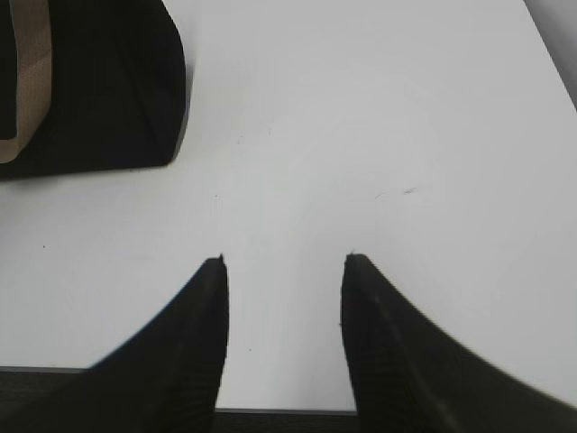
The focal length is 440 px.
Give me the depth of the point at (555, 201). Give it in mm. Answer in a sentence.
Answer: The point at (555, 201) is at a depth of 358 millimeters.
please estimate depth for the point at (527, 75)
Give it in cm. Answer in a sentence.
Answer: The point at (527, 75) appears at a camera distance of 43.6 centimeters.
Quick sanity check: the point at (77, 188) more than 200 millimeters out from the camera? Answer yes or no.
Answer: Yes.
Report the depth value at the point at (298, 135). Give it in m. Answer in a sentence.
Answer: In camera coordinates, the point at (298, 135) has a depth of 0.414 meters.
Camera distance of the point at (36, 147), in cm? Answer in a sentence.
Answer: Looking through the camera, the point at (36, 147) is about 37.5 centimeters away.
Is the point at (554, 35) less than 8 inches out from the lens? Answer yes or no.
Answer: No.
